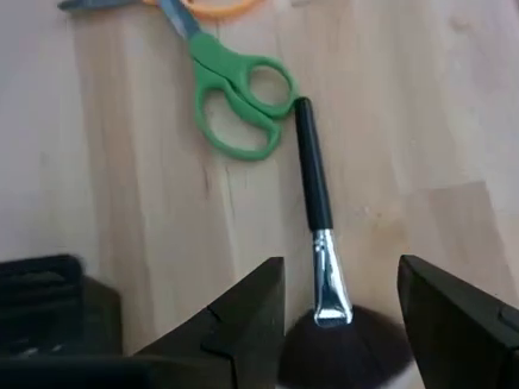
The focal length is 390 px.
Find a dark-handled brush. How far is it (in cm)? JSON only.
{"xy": [346, 355], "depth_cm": 18.4}
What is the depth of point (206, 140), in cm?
21.1
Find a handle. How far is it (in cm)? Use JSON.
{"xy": [310, 156], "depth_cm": 19.7}
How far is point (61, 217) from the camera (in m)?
0.210
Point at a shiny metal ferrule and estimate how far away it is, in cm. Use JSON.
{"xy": [333, 314], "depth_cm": 18.1}
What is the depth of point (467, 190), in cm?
19.4
